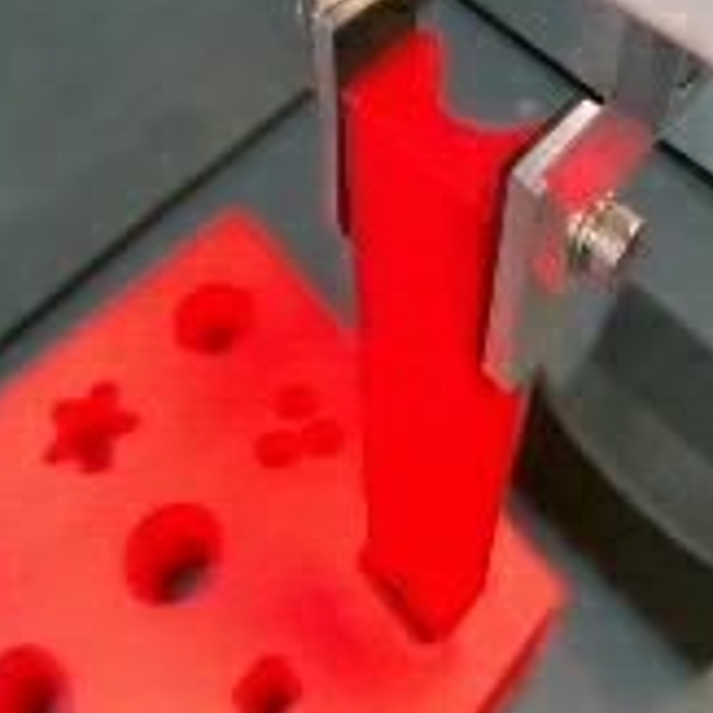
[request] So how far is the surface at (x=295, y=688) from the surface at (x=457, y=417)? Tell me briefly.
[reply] Just about 0.151 meters.
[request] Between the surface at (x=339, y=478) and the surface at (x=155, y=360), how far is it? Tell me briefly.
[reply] Approximately 0.101 meters.
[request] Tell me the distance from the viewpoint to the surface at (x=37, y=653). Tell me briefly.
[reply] Maybe 0.274 meters.
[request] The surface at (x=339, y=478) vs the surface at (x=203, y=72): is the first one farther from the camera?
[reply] no
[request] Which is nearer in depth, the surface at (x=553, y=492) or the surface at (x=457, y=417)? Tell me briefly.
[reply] That's the surface at (x=457, y=417).
